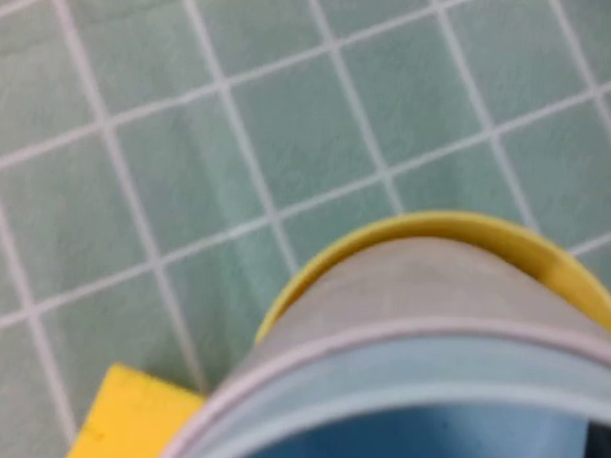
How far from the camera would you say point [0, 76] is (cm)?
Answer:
28.4 cm.
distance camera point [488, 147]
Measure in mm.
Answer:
288 mm.
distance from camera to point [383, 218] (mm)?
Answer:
278 mm.
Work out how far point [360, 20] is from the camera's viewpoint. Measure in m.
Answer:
0.298 m.
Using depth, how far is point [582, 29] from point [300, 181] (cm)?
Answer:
12.4 cm.
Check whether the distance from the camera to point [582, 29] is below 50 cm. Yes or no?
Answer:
Yes.
